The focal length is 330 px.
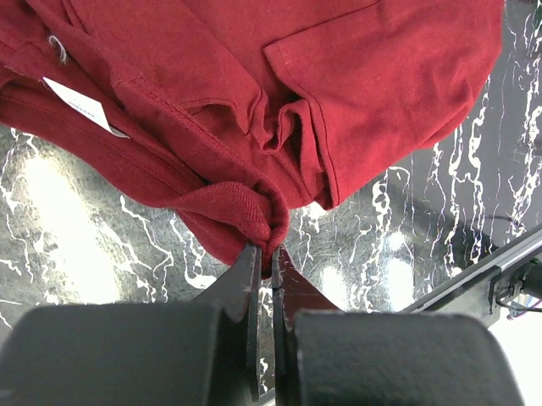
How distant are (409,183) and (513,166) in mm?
222

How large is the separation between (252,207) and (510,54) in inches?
18.08

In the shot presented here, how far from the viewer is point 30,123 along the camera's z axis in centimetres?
18.9

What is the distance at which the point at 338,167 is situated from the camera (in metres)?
0.286

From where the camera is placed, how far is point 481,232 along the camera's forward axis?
501 millimetres

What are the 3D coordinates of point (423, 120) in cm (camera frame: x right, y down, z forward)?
(15.3, -8.6, 33.0)

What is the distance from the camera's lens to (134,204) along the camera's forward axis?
259 millimetres

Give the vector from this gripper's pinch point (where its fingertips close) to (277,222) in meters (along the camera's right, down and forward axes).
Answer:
(0.004, -0.012, 0.000)

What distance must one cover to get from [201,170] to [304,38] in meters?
0.170

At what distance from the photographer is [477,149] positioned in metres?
0.440

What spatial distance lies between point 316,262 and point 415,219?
153mm

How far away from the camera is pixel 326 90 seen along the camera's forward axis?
279mm

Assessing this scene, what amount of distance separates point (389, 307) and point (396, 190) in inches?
6.54

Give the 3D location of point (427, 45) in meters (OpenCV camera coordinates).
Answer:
(0.153, -0.159, 0.323)

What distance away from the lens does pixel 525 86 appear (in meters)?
0.450

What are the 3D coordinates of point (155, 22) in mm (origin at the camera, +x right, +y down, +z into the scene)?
(-72, -113, 200)

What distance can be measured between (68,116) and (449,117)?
33.6 centimetres

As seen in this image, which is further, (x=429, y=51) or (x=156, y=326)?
(x=429, y=51)

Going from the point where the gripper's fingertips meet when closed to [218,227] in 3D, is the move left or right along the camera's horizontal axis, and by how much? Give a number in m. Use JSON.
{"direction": "left", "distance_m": 0.023}

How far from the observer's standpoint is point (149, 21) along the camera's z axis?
0.199 metres

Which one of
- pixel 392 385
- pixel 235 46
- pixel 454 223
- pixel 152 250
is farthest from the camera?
pixel 454 223

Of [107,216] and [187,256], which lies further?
[187,256]

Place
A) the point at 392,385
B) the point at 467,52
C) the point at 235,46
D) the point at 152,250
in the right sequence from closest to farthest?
the point at 392,385 → the point at 235,46 → the point at 152,250 → the point at 467,52

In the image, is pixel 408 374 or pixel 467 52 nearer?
pixel 408 374

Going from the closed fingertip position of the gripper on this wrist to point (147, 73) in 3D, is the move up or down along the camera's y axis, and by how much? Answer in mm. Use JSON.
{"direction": "up", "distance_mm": 99}

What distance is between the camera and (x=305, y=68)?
274mm

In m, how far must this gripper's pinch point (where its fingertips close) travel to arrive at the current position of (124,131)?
0.098
